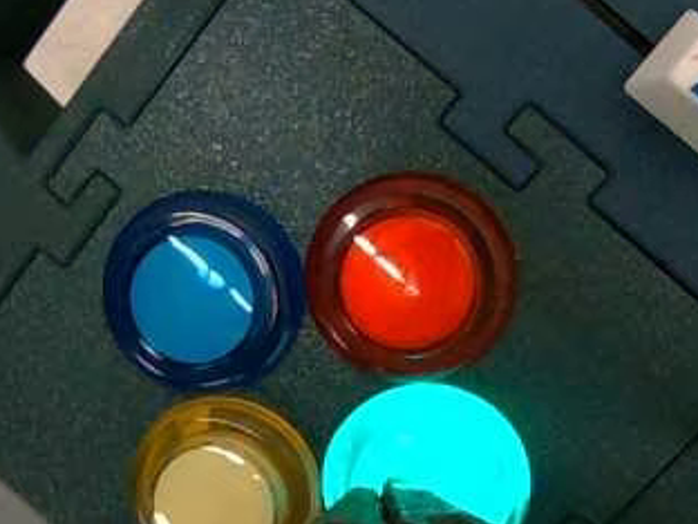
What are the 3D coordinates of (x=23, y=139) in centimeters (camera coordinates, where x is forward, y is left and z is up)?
(15.9, 5.4, 2.0)

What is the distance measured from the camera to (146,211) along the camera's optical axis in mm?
148

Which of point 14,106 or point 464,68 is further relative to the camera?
point 14,106

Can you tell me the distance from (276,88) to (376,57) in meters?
0.016

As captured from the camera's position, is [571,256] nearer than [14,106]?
Yes

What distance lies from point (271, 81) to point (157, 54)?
0.73 inches

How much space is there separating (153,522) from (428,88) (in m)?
0.080

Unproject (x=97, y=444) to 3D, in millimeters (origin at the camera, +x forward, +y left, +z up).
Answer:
(156, 42, -30)

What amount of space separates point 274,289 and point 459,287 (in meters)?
0.028

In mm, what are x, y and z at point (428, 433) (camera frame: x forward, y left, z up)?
(144, -12, -26)

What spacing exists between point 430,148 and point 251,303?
35 millimetres

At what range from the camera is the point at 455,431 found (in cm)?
14.4

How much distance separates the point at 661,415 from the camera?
14.3 centimetres

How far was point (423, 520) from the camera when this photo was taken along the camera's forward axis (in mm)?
116

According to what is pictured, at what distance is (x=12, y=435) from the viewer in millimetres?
158

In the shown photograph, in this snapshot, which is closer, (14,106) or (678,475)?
(678,475)

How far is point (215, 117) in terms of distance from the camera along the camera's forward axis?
149 millimetres

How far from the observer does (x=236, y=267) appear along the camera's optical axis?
143 millimetres

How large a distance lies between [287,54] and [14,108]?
0.050m

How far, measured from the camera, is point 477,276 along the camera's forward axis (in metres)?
0.140

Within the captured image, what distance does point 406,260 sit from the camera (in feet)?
0.456
